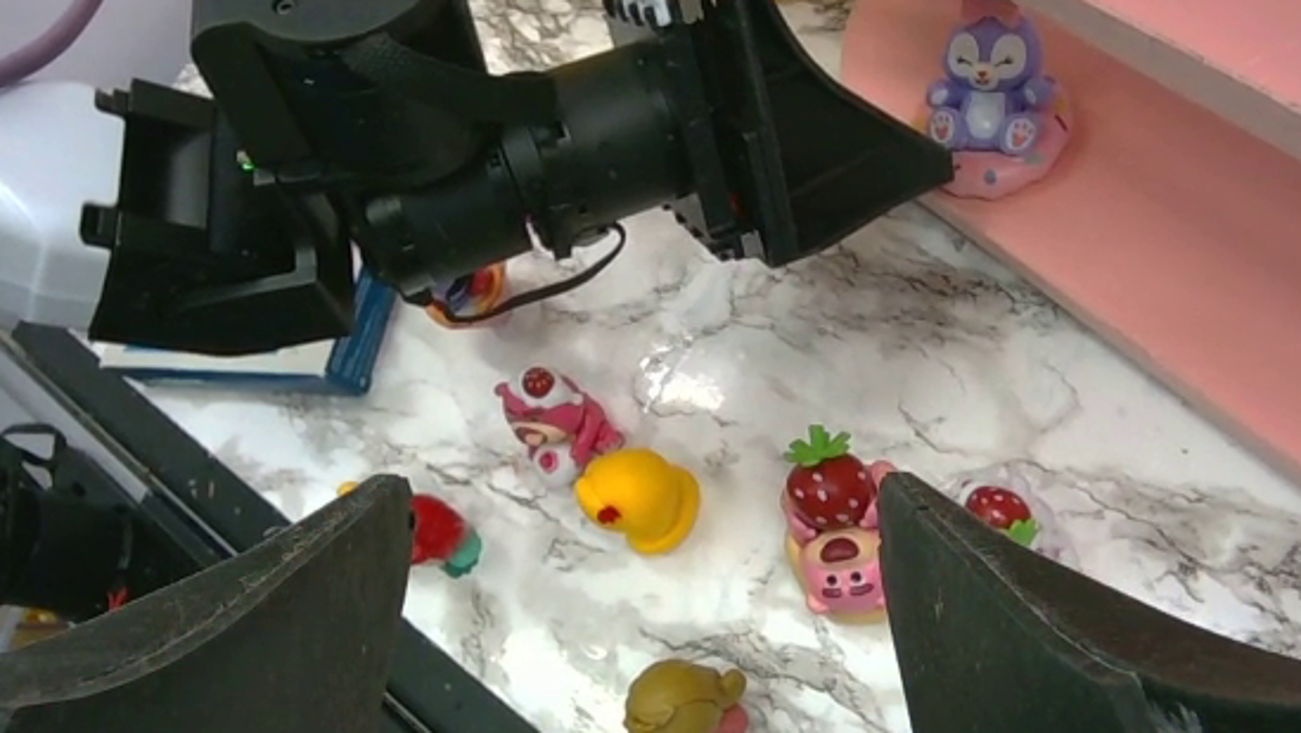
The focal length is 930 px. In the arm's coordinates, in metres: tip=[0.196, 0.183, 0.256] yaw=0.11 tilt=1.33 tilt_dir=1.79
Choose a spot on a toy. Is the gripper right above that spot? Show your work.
Toy: pixel (686, 710)
Going straight down, the gripper lands at: (912, 671)
Offset right in the picture ≈ -0.074 m
Offset up in the picture ≈ -0.015 m
Picture right, in the arm's axes = (cos(yaw), sin(yaw)) = (cos(0.11), sin(0.11)) = (0.994, 0.110)
Picture up, in the arm's axes = (-sin(yaw), cos(yaw)) = (-0.110, 0.994)
Move = offset right * picture right + offset up * picture up = -0.074 * (0.994, 0.110) + (-0.015) * (-0.110, 0.994) = (-0.072, -0.023) m
New position = tip + move = (0.196, 0.183) + (-0.072, -0.023) = (0.124, 0.160) m
Length of the move = sqrt((-0.072)^2 + (-0.023)^2) = 0.076 m
Lined up (within 0.02 m)? 0.076 >= 0.02, so no
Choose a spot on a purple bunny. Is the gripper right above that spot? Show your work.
Purple bunny: pixel (991, 100)
Going straight down, the gripper lands at: (912, 671)
Offset right in the picture ≈ 0.064 m
Offset up in the picture ≈ 0.200 m
Picture right, in the arm's axes = (cos(yaw), sin(yaw)) = (cos(0.11), sin(0.11)) = (0.994, 0.110)
Picture up, in the arm's axes = (-sin(yaw), cos(yaw)) = (-0.110, 0.994)
Move = offset right * picture right + offset up * picture up = 0.064 * (0.994, 0.110) + 0.200 * (-0.110, 0.994) = (0.042, 0.206) m
New position = tip + move = (0.196, 0.183) + (0.042, 0.206) = (0.238, 0.389) m
Length of the move = sqrt(0.042^2 + 0.206^2) = 0.210 m
Lined up (within 0.02 m)? 0.210 >= 0.02, so no
